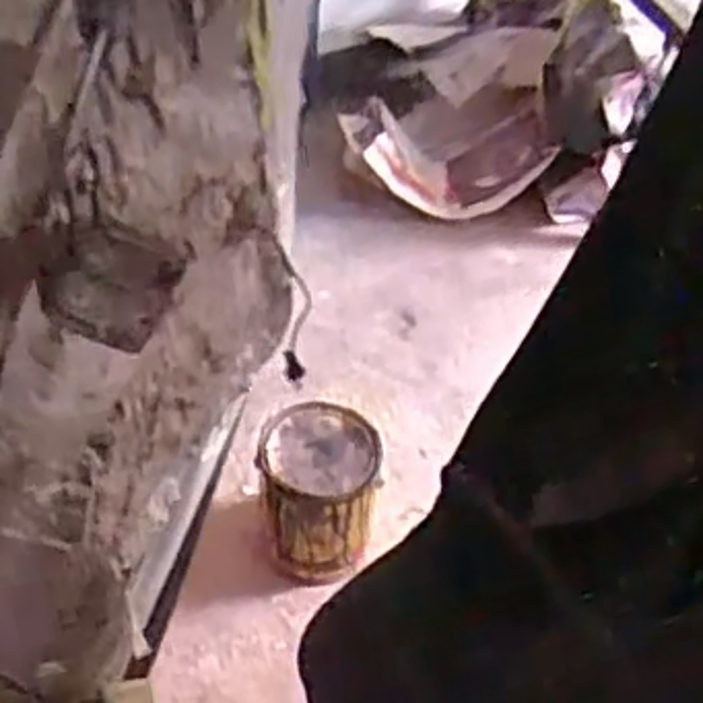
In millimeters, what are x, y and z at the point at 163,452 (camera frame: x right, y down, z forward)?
(-128, 69, 780)

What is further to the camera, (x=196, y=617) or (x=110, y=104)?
(x=196, y=617)

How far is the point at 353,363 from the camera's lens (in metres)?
1.920

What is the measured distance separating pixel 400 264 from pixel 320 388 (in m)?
0.294

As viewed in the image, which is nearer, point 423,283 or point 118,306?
point 118,306

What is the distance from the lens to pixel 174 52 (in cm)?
63.8

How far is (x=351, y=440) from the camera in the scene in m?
1.552

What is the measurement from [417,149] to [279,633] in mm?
939

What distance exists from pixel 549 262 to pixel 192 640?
2.994ft

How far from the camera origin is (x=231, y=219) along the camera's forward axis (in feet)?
2.640

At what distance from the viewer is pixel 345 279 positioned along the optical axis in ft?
6.681

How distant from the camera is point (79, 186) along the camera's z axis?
530mm

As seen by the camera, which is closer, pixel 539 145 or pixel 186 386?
pixel 186 386

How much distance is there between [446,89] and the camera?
211.6 centimetres

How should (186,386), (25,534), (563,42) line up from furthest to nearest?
(563,42) → (186,386) → (25,534)

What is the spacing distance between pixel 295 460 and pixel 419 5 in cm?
111.0

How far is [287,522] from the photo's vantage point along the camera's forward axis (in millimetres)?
1535

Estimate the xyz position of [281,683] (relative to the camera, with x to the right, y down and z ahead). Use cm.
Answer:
(-9.6, 45.4, 154.3)

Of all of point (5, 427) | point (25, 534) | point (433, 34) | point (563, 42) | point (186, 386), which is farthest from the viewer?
point (433, 34)

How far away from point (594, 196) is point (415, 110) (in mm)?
363

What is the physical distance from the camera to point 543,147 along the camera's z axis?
6.875 feet

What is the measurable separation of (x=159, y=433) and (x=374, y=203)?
4.657 ft

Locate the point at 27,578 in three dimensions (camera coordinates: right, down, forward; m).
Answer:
(-0.176, 0.123, 0.613)
